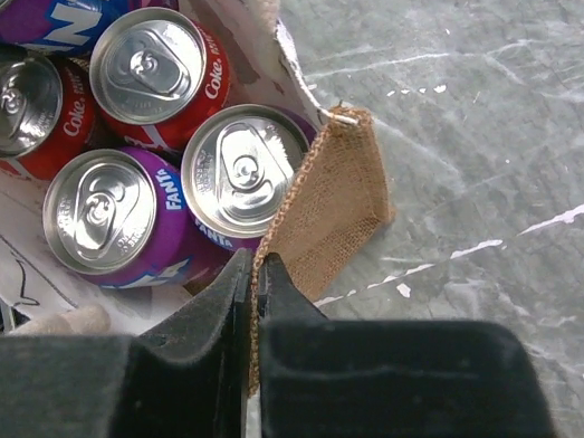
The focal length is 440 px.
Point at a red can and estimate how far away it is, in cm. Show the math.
Location: (160, 77)
Endpoints: (109, 127), (203, 26)
Size in pixels = √((203 - 109)² + (127 - 26)²) = 138 px
Actual size ≈ 6.2 cm
Depth = focal length × actual size / size in pixels = 440 × 6.2 / 138 = 19.8 cm
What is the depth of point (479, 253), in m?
0.259
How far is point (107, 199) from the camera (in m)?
0.186
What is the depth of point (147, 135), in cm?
19.1
